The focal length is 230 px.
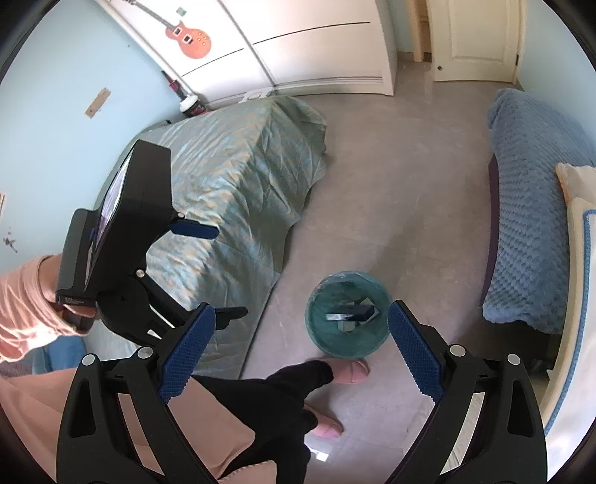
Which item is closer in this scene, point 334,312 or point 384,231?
point 334,312

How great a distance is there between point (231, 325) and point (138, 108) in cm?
174.3

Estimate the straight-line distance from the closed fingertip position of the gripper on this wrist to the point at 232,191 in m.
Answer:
0.565

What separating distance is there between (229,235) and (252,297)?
0.269 m

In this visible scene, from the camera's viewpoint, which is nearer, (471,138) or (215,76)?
(471,138)

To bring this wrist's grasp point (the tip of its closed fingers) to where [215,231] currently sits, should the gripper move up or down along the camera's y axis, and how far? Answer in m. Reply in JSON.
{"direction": "up", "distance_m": 0.050}

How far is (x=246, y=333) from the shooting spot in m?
0.807

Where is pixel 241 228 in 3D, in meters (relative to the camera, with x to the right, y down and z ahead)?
(-0.180, -0.044, 0.671)

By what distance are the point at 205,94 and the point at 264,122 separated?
53.93 inches

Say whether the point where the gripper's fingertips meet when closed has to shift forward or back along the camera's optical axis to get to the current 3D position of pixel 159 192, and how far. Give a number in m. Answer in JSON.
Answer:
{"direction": "back", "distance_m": 0.037}

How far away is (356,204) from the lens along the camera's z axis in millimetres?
932

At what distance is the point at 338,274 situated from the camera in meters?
0.605

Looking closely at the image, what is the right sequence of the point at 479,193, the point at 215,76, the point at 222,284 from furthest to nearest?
the point at 215,76 > the point at 479,193 > the point at 222,284

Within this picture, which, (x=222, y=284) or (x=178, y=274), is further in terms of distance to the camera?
(x=222, y=284)

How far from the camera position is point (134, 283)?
126 mm

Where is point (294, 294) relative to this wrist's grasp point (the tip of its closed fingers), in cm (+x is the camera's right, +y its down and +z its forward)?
(-3.1, 16.7, 76.9)

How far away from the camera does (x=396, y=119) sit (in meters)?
1.007

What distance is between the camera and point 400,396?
625mm

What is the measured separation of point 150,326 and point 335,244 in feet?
2.707

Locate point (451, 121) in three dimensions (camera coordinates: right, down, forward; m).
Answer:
(0.790, -0.642, 0.889)

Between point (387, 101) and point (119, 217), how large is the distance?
4.601ft

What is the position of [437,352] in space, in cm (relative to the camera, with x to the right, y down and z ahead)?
(5.1, 4.1, 6.8)

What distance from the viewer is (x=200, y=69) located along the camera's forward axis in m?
1.217

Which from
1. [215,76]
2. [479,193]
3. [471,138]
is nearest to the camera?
[479,193]

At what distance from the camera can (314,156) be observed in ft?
2.915

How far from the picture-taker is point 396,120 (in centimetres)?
100.8

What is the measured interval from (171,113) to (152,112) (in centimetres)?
18.6
